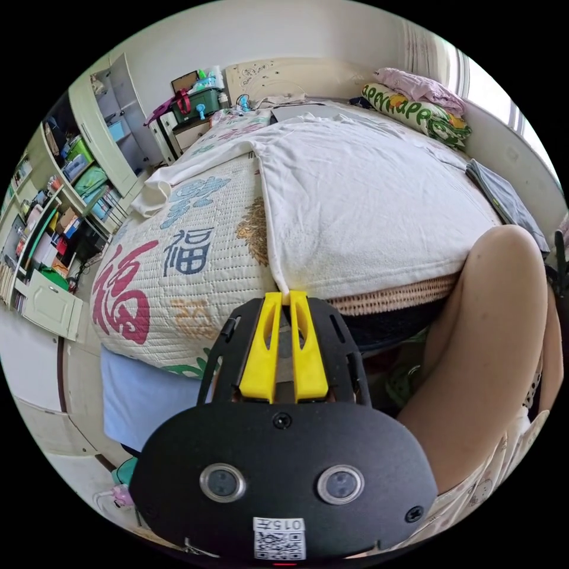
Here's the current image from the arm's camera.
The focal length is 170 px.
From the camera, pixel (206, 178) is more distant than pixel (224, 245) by 0.169 m.
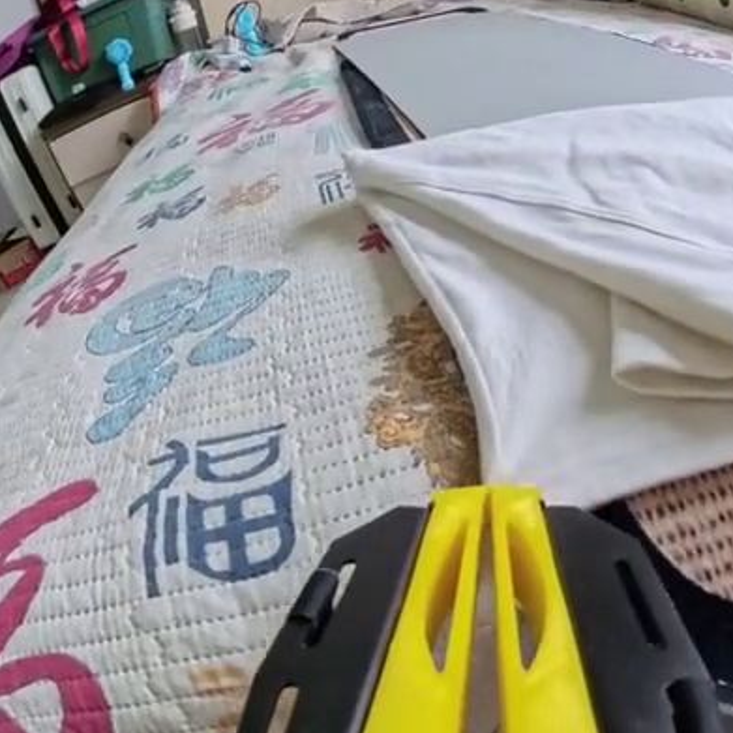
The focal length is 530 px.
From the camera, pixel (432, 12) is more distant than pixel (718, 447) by 1.949 m.
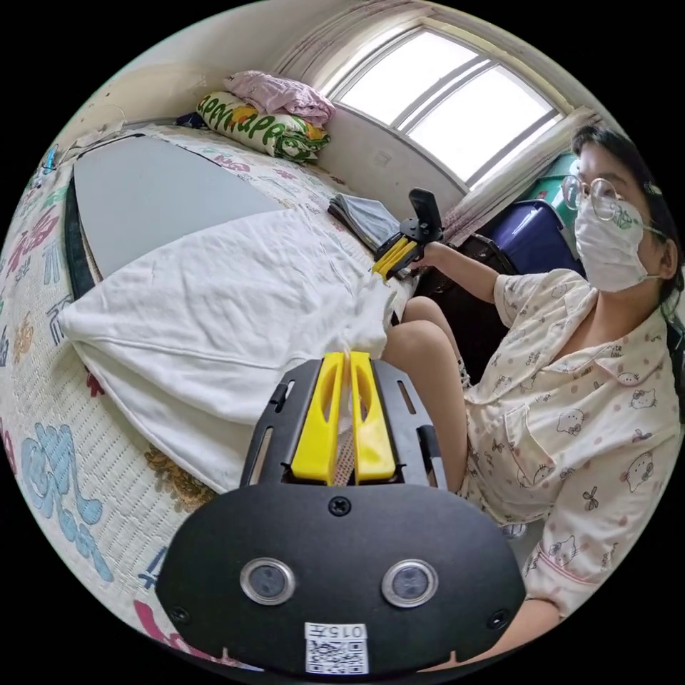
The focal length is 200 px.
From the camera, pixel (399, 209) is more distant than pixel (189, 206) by 1.413 m.
